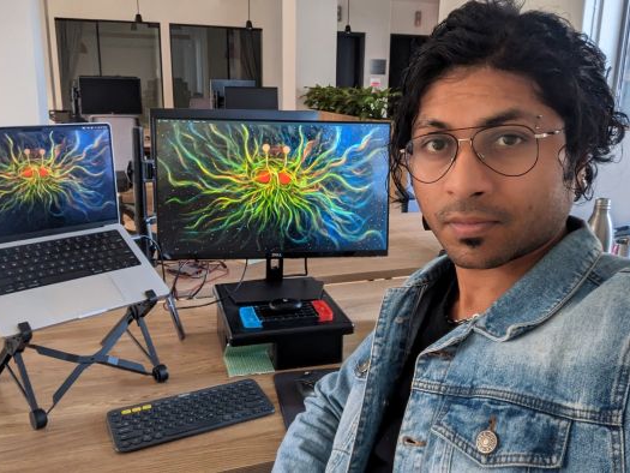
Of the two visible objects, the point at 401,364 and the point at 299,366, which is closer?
the point at 401,364

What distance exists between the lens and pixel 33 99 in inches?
144

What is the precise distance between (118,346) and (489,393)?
1.02 m

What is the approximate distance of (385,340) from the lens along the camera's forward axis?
102cm

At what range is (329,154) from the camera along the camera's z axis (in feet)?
4.78

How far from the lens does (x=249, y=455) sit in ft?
3.50

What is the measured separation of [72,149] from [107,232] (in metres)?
0.21

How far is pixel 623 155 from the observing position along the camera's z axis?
2049 mm

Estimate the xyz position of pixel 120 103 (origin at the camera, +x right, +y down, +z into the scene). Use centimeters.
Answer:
(-201, -137, 593)

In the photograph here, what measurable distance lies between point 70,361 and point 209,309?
0.48m

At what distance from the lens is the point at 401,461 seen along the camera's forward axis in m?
0.85

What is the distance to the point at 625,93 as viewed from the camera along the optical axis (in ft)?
11.9

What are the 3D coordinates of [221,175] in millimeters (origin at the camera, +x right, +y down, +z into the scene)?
(-233, -151, 1425)

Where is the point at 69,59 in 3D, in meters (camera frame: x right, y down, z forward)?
(-3.40, -2.45, 7.96)

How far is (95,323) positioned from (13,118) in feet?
8.54

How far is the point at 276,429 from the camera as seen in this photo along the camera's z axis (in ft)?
3.77

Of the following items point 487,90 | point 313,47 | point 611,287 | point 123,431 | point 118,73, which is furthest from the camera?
point 118,73

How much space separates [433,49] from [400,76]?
0.44 feet

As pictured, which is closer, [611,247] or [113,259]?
[113,259]

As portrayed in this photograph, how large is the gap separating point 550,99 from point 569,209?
173 mm

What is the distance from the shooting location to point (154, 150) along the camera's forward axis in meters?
1.39

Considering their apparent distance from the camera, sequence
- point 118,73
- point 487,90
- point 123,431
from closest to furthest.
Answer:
point 487,90, point 123,431, point 118,73

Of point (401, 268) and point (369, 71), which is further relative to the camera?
point (369, 71)
